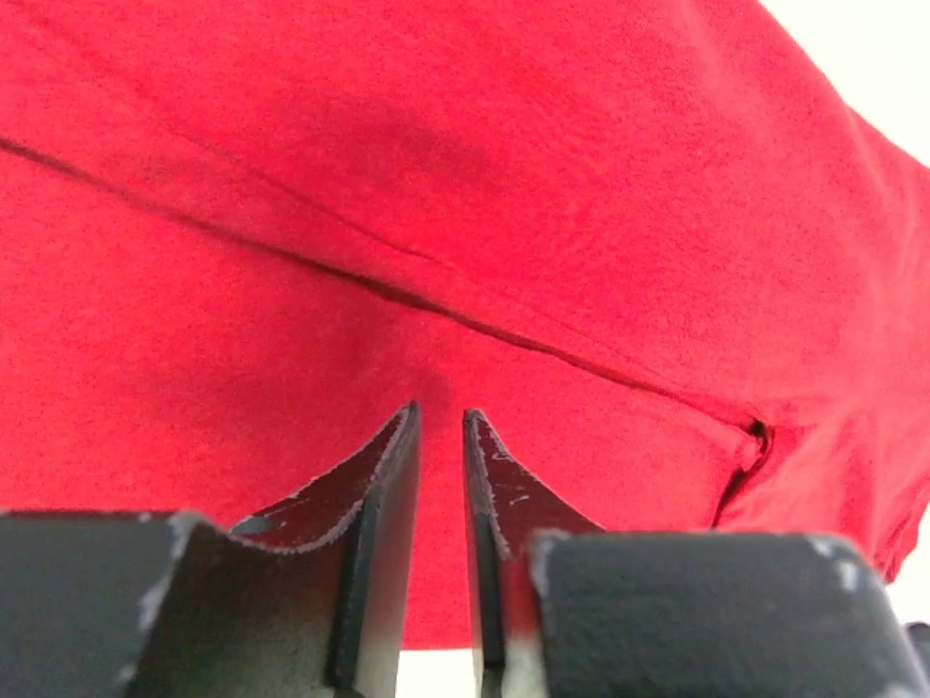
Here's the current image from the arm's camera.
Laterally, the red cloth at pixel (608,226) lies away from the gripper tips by 0.050 m right.
